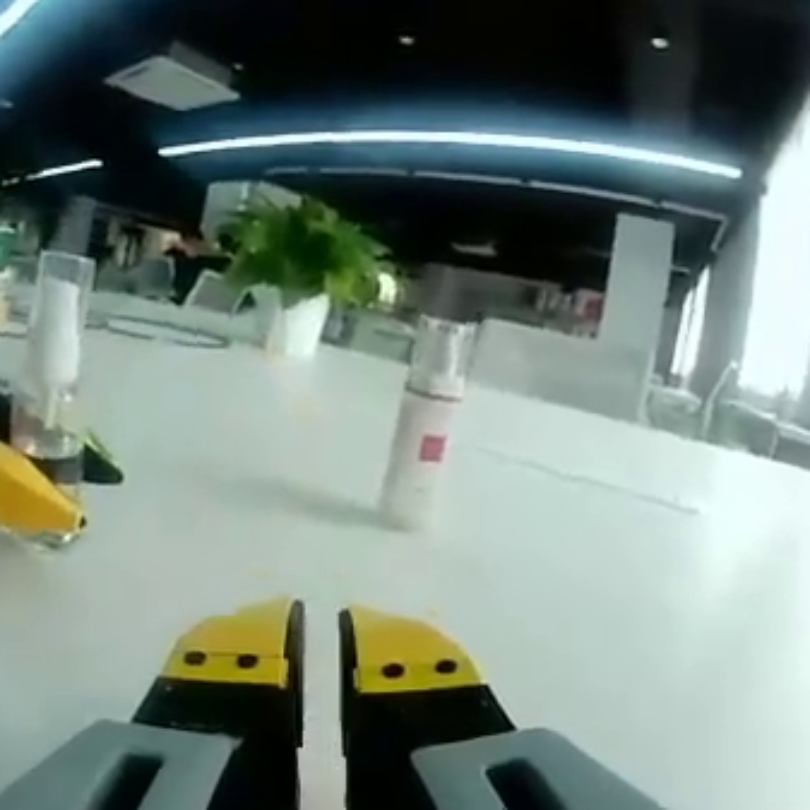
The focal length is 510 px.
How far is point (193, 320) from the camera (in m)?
1.290
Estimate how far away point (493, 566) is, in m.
0.253
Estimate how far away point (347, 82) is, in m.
3.377
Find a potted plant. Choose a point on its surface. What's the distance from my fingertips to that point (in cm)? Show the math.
Where the fingertips would meet: at (376, 569), depth ≈ 12.8 cm
Potted plant: at (299, 255), depth ≈ 91.7 cm
Forward = object depth - fingertip depth = 91.7 - 12.8 = 78.9 cm
Right of the fingertips ≈ -7.5 cm
Down from the fingertips ≈ -24.8 cm
Distance = √(forward² + right² + down²) = √(78.9² + (-7.5)² + (-24.8)²) = 83.0 cm
